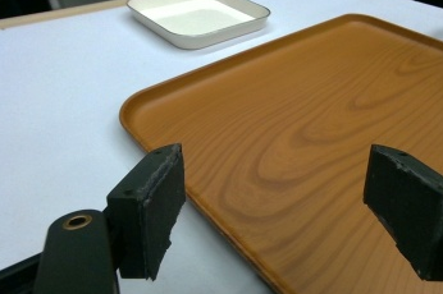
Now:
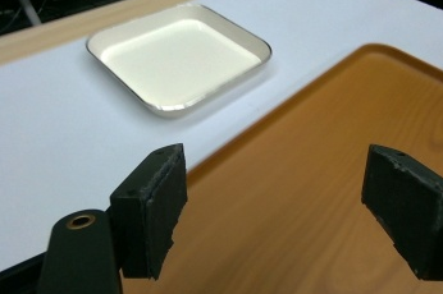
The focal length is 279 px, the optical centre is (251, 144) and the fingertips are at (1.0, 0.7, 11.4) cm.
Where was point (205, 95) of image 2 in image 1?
[216, 32]
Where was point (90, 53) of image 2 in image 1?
[129, 7]
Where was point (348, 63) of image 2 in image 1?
[332, 24]
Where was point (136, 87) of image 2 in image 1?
[163, 25]
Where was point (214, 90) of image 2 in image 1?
[221, 29]
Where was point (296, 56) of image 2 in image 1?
[290, 21]
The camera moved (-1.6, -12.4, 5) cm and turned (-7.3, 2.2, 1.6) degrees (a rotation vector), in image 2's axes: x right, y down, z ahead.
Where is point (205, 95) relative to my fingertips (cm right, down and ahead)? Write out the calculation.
Same point in image 1: (216, 32)
Lens distortion: small
Corrected for the turn = (216, 32) rotated by (7.3, -2.2, -1.6) degrees = (199, -11)
Disparity in y = -11 - 95 = -106 px
Pixels from centre = -11 - 144 = -155 px
Depth = (focal length × move down - pixels from centre × move ahead) / disparity = (279 × (-12.4) - (-155) × 5) / (-106) = (-3459.6 - (-775)) / (-106) = -2684.6 / (-106) = 25.3 cm
Right of the camera = (x - centre x) × depth / focal length = (205 - 251) × 25.3 / 279 = -4.2 cm
Down from the camera = (y - centre y) × depth / focal length = (95 - 144) × 25.3 / 279 = -4.4 cm
From the fingertips = (right, down, depth) - fingertips = (-4.2, -4.4, 25.3) - (1.0, 0.7, 11.4) = (-5.2, -5.1, 13.9) cm
Is that point where the fingertips would close? no
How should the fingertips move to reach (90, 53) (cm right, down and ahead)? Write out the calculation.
Same point in image 1: (129, 7)
Lens distortion: small
Corrected for the turn = (129, 7) rotated by (7.3, -2.2, -1.6) degrees = (101, -39)
Disparity in y = -39 - 53 = -92 px
Pixels from centre = -39 - 144 = -183 px
Depth = (focal length × move down - pixels from centre × move ahead) / disparity = (279 × (-12.4) - (-183) × 5) / (-92) = (-3459.6 - (-915)) / (-92) = -2544.6 / (-92) = 27.7 cm
Right of the camera ≈ -16.2 cm
Down from the camera ≈ -9.2 cm
From the fingertips = (right, down, depth) - fingertips = (-16.2, -9.2, 27.7) - (1.0, 0.7, 11.4) = (-17.2, -9.9, 16.3) cm
Is that point where the fingertips would close? no
